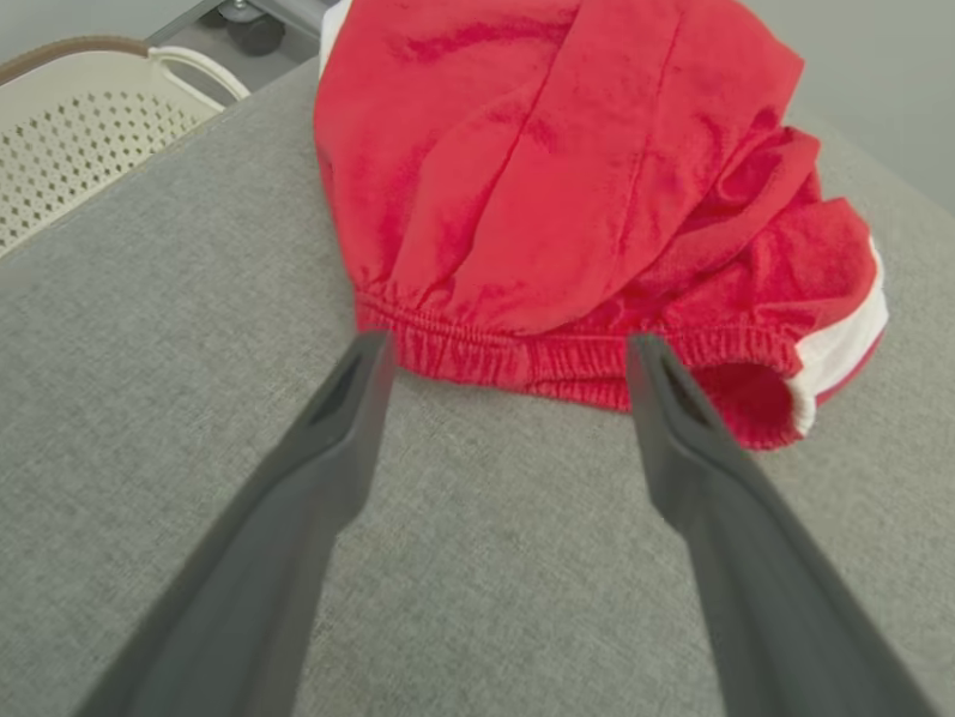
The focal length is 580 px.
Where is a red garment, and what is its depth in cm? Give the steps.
Location: (573, 190)
Endpoints: (315, 122), (871, 244)
Apparent size = sqrt((871 - 315)^2 + (244 - 122)^2) = 569 px
True size ≈ 20.1 cm
Distance from the camera = focal length * true size / apparent size = 580 * 20.1 / 569 = 20.5 cm
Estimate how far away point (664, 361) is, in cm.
9.5
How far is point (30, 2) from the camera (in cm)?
43.4
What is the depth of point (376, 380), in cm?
9.4
